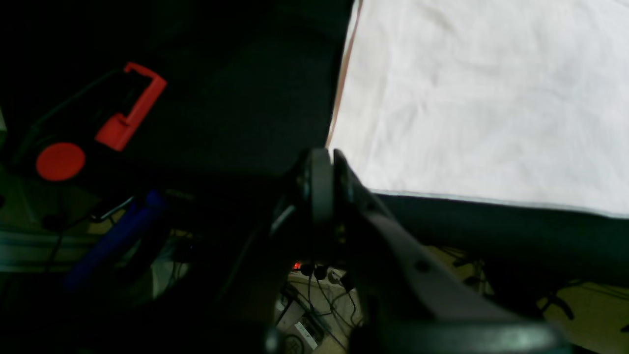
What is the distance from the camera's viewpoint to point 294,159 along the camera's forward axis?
0.151 m

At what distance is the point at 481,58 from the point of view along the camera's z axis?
14.3cm

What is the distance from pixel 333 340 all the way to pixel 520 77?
2.505 feet

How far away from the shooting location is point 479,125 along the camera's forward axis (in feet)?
0.446

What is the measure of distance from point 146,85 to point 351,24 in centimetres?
13.8

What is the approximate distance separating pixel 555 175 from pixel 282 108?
0.472 ft

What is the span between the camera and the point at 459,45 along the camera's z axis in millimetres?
147

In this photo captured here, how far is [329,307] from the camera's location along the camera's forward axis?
748 mm

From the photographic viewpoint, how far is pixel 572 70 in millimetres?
134

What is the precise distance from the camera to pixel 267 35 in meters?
0.175

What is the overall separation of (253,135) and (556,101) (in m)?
0.162

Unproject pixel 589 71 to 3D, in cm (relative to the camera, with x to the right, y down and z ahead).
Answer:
(13.7, -5.5, 13.3)

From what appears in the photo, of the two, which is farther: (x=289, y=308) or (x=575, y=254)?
(x=289, y=308)

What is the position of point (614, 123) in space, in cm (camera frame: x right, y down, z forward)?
(14.3, -2.8, 12.7)

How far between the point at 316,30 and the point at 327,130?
6.9cm

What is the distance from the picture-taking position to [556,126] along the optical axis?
13.0 centimetres

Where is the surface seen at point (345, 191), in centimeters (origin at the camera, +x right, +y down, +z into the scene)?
(0.9, 0.4, 9.5)

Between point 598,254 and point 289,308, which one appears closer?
point 598,254

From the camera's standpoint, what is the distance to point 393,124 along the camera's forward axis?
0.144 metres

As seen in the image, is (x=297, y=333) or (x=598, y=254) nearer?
(x=598, y=254)

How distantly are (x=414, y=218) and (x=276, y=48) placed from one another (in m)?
0.133
